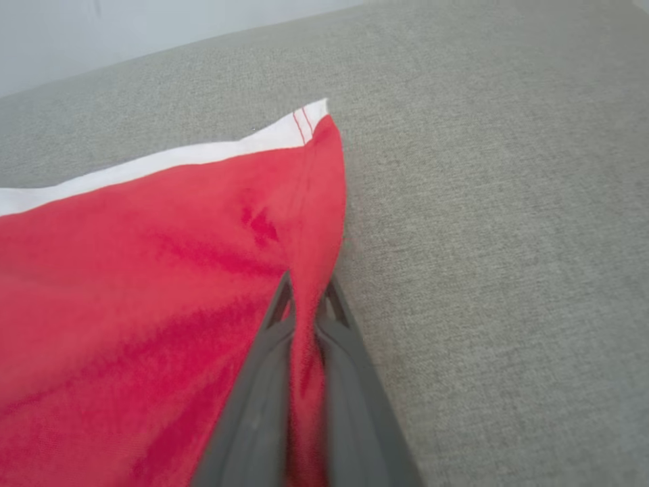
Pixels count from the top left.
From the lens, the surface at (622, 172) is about 142 mm away.
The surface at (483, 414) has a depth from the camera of 101 mm.
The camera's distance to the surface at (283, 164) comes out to 164 mm.
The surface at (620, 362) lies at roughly 103 mm from the camera.
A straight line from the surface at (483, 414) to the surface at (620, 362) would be 49 mm long.
